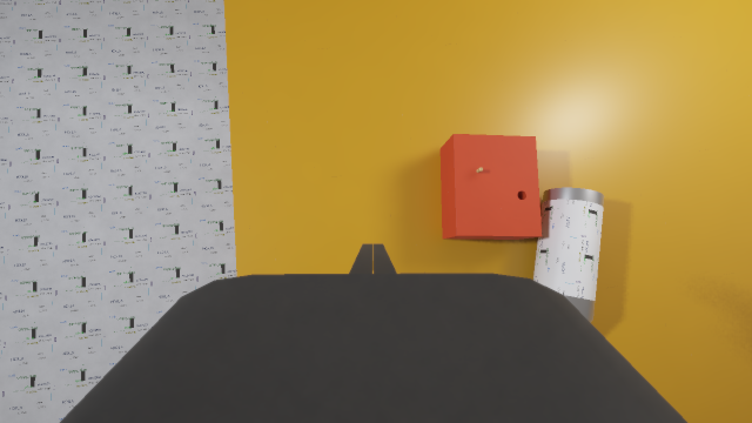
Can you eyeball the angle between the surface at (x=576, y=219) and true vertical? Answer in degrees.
68
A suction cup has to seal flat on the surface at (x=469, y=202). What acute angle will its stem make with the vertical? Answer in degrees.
0
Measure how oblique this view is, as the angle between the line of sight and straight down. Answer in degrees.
10
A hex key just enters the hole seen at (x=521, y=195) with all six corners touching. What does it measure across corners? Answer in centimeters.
1.1
